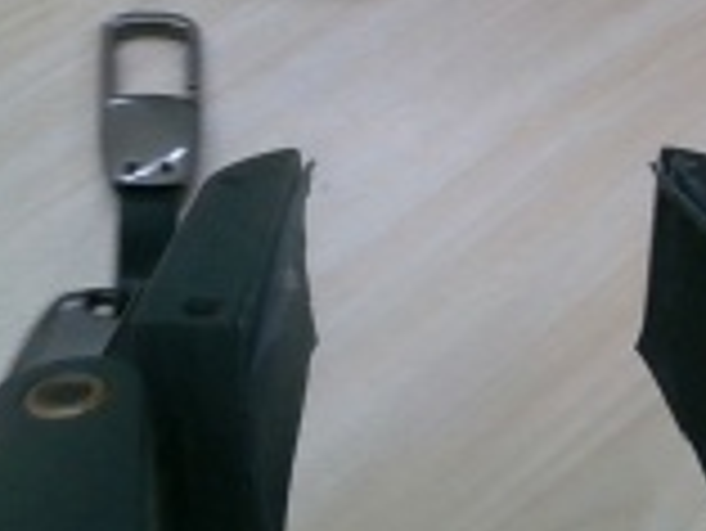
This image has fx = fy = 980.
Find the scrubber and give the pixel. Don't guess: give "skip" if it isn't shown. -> skip
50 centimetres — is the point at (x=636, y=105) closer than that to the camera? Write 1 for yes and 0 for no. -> 1
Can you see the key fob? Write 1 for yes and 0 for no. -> 1
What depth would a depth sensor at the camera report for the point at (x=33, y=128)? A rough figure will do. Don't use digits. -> twenty centimetres
